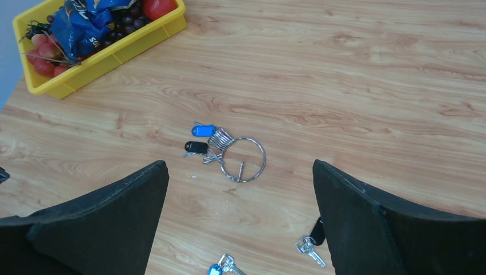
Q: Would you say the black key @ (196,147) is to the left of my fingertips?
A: Yep
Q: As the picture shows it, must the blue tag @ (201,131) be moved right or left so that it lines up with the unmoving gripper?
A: Right
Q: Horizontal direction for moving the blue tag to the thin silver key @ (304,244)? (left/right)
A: Right
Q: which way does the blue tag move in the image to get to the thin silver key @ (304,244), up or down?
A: Down
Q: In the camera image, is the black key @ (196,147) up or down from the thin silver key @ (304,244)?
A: Up
